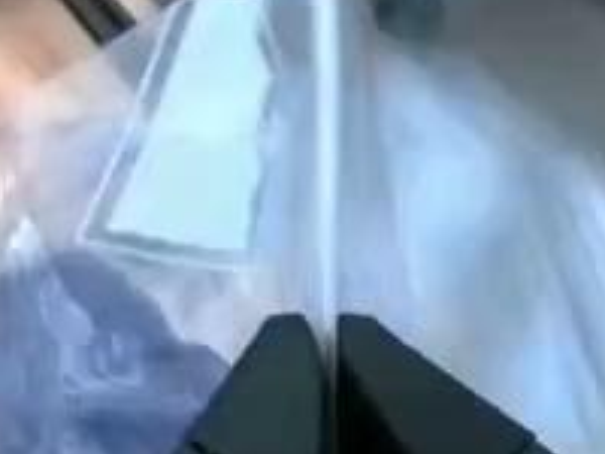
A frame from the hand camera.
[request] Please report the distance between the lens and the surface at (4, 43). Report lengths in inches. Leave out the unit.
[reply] 22.9
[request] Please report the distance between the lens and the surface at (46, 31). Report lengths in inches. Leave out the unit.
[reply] 23.2
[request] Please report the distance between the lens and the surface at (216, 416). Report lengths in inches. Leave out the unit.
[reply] 3.2
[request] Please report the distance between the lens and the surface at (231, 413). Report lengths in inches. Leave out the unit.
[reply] 3.2
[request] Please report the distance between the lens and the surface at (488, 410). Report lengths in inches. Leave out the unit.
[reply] 3.2
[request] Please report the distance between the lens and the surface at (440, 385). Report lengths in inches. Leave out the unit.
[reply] 3.4
